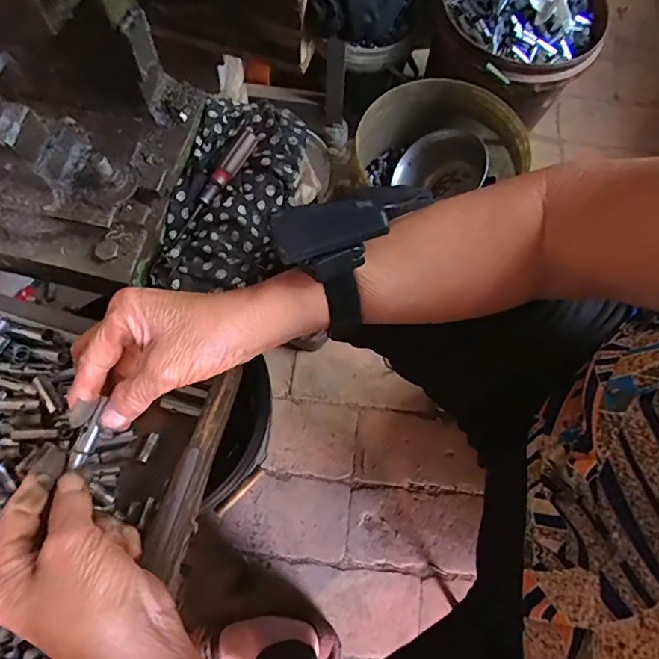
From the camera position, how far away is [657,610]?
9.52 inches

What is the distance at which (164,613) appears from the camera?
26.1 centimetres

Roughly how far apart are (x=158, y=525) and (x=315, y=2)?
0.48m

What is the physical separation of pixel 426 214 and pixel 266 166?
209mm

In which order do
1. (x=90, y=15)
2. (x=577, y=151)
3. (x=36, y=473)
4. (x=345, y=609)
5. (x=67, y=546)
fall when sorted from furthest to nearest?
(x=577, y=151)
(x=345, y=609)
(x=90, y=15)
(x=36, y=473)
(x=67, y=546)

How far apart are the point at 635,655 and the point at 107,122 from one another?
539 millimetres

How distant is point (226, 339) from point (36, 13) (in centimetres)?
20.4

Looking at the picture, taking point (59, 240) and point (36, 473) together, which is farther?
point (59, 240)

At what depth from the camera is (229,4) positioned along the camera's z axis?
19.54 inches

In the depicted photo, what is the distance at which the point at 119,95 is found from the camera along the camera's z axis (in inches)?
17.72

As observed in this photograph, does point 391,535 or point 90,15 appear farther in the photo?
point 391,535

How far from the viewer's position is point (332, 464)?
779 millimetres

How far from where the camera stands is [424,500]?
2.507 feet

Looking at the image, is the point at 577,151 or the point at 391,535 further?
the point at 577,151

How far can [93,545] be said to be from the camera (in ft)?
0.83

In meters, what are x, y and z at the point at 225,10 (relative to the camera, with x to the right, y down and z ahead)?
(-0.107, -0.328, 0.503)

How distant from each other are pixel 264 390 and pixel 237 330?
272 millimetres

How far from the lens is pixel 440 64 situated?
0.80m

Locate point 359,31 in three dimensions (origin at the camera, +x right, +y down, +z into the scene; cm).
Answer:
(3.3, -32.6, 53.7)

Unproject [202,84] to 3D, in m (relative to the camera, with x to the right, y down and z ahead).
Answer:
(-0.188, -0.363, 0.726)

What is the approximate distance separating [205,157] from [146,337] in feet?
0.81

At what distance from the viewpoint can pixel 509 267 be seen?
321mm

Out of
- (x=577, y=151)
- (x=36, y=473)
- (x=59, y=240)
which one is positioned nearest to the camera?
(x=36, y=473)
